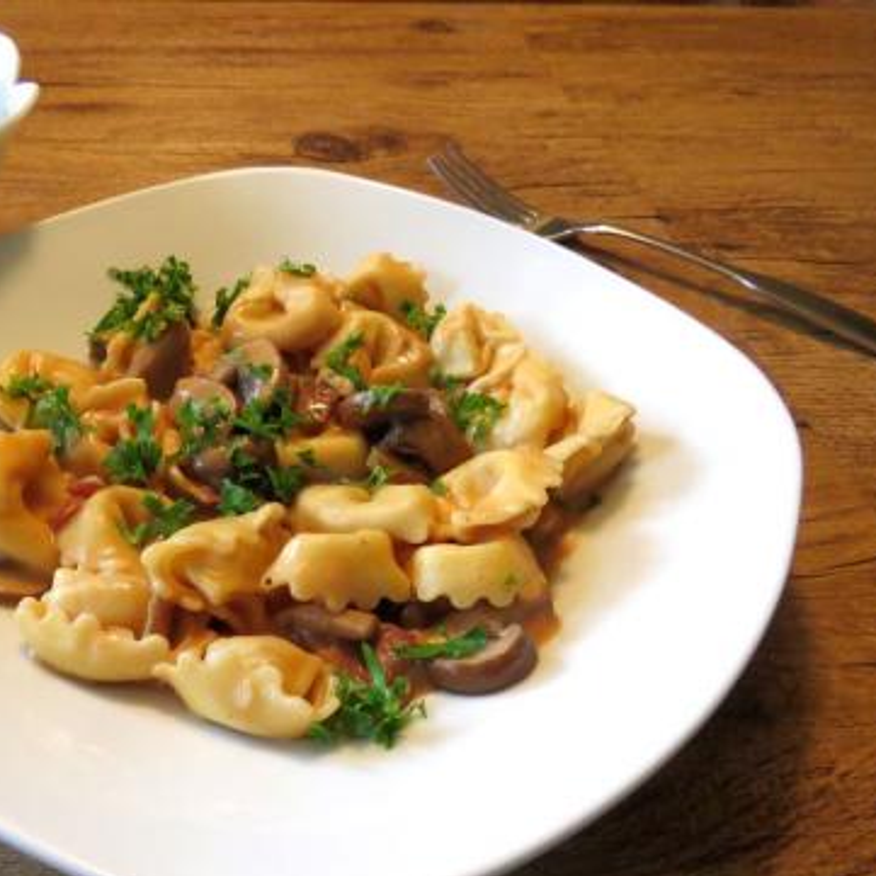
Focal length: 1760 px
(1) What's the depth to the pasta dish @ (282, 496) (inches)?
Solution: 18.5 inches
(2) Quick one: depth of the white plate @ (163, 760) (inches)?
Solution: 15.5 inches
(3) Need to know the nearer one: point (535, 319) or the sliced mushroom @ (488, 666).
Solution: the sliced mushroom @ (488, 666)
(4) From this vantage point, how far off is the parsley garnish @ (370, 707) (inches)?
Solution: 15.9 inches
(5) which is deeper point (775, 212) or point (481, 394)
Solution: point (775, 212)
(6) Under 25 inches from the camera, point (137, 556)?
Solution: yes
